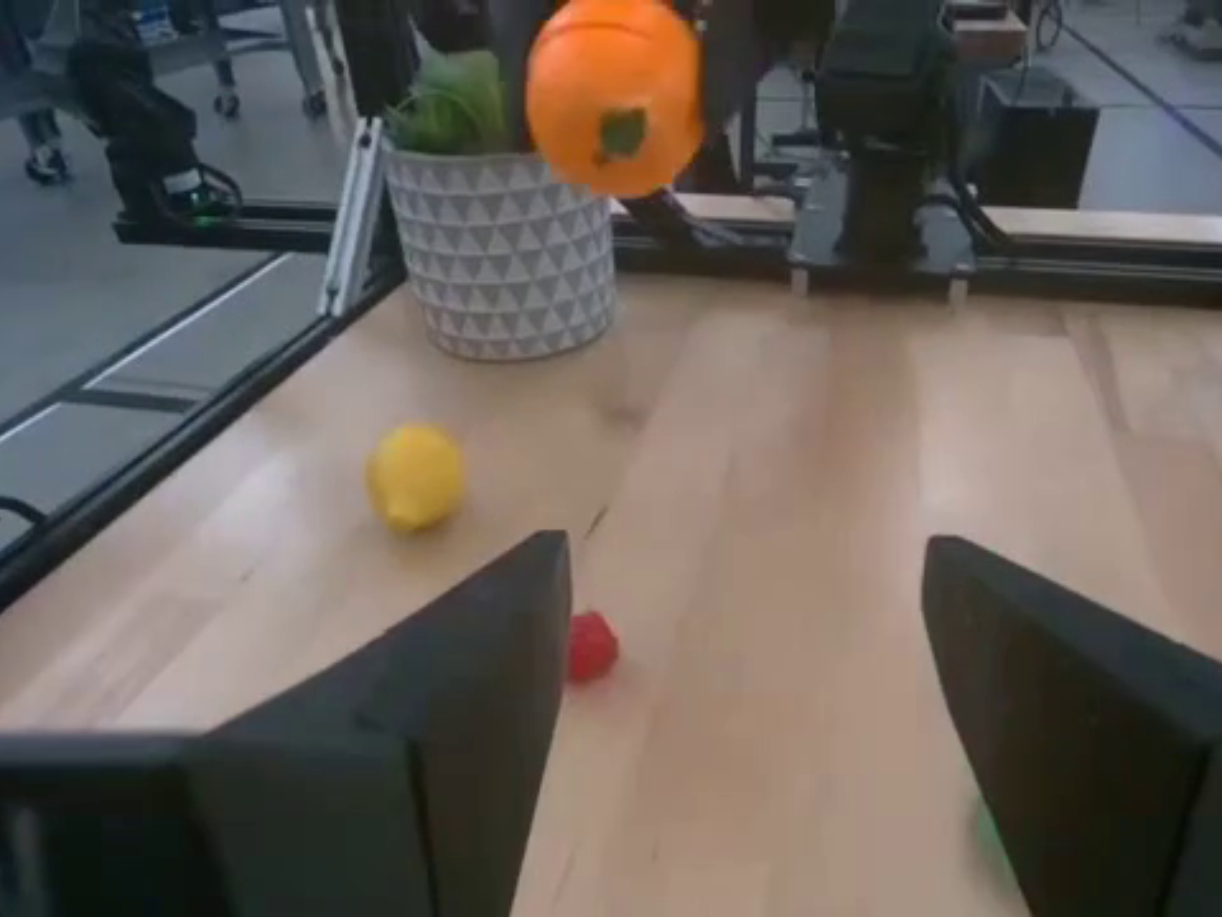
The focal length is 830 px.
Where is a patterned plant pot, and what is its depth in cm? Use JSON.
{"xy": [505, 230], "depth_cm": 46.2}
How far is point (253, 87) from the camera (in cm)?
477.1
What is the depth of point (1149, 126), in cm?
396.6
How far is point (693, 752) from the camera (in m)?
0.281
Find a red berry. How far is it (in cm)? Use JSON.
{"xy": [596, 648], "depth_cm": 30.0}
